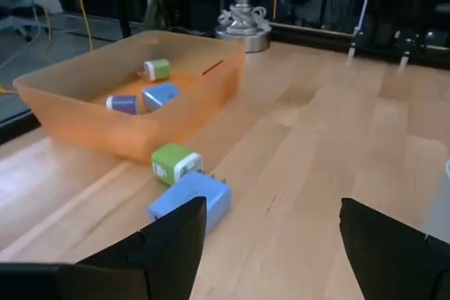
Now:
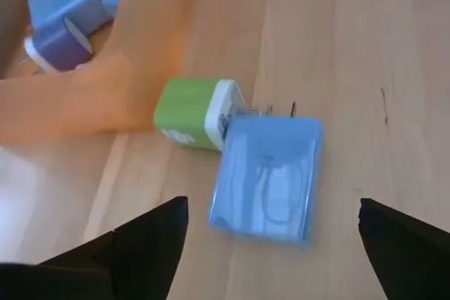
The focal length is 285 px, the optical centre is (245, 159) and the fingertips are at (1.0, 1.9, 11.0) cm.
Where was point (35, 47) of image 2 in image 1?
[111, 102]
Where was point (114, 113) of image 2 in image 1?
[136, 145]
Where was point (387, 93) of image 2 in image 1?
[276, 199]
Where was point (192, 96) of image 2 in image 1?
[175, 152]
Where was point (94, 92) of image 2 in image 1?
[132, 130]
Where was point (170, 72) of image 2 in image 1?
[174, 143]
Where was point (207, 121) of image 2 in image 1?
[176, 166]
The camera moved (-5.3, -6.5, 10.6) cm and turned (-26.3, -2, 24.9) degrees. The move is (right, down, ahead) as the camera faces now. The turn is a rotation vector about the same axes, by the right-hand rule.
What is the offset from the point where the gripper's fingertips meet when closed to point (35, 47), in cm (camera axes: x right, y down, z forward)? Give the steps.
Same point in image 1: (111, 102)
Lens distortion: small, but the parallax is too slight for a reliable depth
Depth by eye ≈ 21.2 cm
Right of the camera ≈ -15.9 cm
Down from the camera ≈ -8.4 cm
From the fingertips = (right, down, depth) − fingertips = (-15.9, -8.4, 21.2) − (1.0, 1.9, 11.0) = (-16.9, -10.3, 10.2) cm
Would closing now pinch that exact spot? no
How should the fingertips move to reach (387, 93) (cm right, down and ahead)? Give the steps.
Same point in image 1: (276, 199)
Lens distortion: small
Without the rotation = (276, 199) rotated by (26.3, 2, -24.9) degrees = (273, 48)
Parallax in x = 273 − 387 = -114 px
Pixels from centre = 273 − 245 = 28 px
Depth = (focal length × move right − pixels from centre × move ahead) ÷ parallax = (285 × (-5.3) − 28 × 10.6) ÷ (-114) = (-1510.5 − 296.8) ÷ (-114) = -1807.3 ÷ (-114) = 15.9 cm
Right of the camera = (x − centre x) × depth ÷ focal length = (387 − 245) × 15.9 ÷ 285 = 7.9 cm
Down from the camera = (y − centre y) × depth ÷ focal length = (93 − 159) × 15.9 ÷ 285 = -3.7 cm
From the fingertips = (right, down, depth) − fingertips = (7.9, -3.7, 15.9) − (1.0, 1.9, 11.0) = (6.9, -5.6, 4.9) cm
Would closing now pinch that exact spot? no
